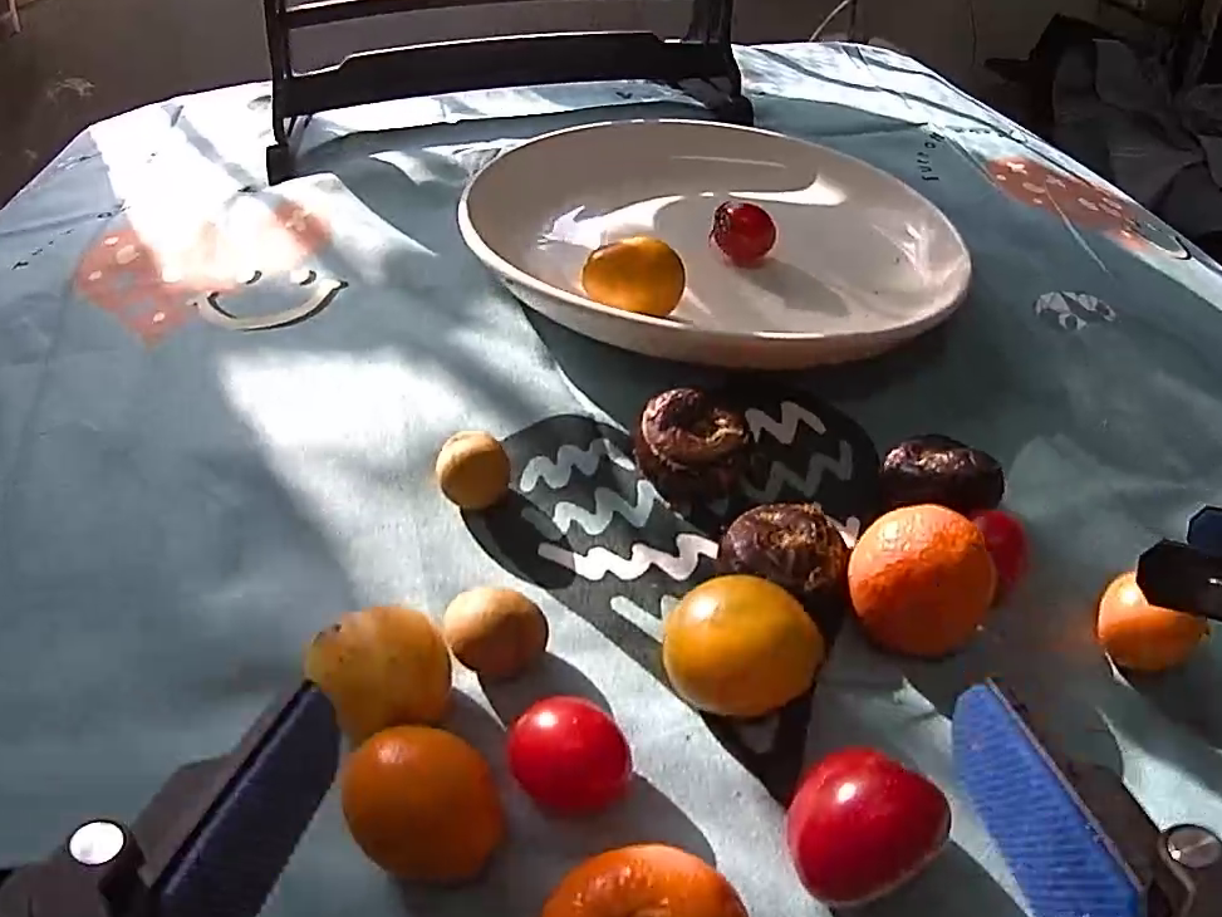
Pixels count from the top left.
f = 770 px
to get centred horizontally in the frame, the white plate at (869, 265) needs to go left.
The way the small pale fruit at (492, 628) must go, vertically in the frame, to land at the white plate at (869, 265) is up.
In distance from the camera, the white plate at (869, 265) compared with the small pale fruit at (492, 628) is farther.
the depth move for the small red fruit at (569, 753) to reach the white plate at (869, 265), relative to the camera, is farther
direction to move the small pale fruit at (492, 628) to reach the white plate at (869, 265), left or right: right
In image terms, the vertical direction the white plate at (869, 265) must move to reach the small red fruit at (569, 753) is down.
